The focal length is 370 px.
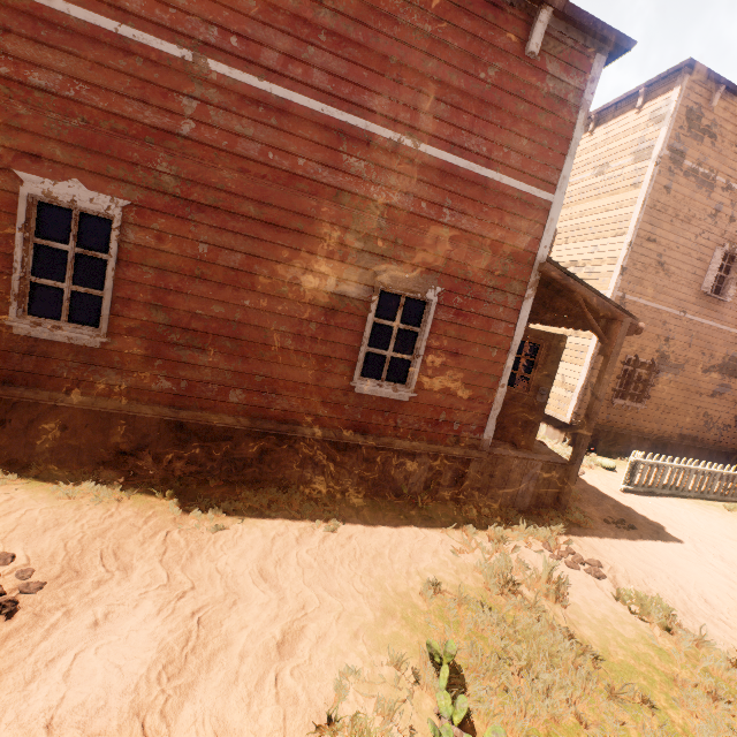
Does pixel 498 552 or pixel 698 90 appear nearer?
pixel 498 552

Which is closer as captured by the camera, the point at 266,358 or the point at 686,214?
the point at 266,358

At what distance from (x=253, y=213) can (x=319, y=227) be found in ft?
2.65

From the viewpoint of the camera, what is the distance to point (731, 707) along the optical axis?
3377 mm

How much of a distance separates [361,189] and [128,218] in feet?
9.06

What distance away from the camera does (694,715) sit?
10.6 ft

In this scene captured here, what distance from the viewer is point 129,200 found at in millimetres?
4164

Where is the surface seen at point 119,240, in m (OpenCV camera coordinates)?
(-2.85, -1.47, 4.21)

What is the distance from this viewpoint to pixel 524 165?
5234 millimetres

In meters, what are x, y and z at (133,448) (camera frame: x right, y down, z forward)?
(-3.09, 1.05, 4.83)

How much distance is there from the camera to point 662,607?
446 centimetres

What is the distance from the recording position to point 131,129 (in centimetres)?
405

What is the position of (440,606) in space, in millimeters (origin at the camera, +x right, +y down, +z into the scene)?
(741, 2449, 3795)

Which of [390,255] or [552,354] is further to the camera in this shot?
[552,354]

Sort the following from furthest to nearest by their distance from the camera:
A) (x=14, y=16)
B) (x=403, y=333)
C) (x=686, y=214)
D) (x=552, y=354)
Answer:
(x=686, y=214), (x=403, y=333), (x=552, y=354), (x=14, y=16)

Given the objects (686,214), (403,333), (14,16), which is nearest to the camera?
(14,16)

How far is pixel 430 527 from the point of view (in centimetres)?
528

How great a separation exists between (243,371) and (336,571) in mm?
2673

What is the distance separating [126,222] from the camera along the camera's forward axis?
4.21 m

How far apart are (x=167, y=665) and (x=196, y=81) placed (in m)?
5.54

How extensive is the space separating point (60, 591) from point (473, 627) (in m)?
3.68

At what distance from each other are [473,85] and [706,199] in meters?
10.8

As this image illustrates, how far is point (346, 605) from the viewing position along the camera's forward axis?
3564 mm
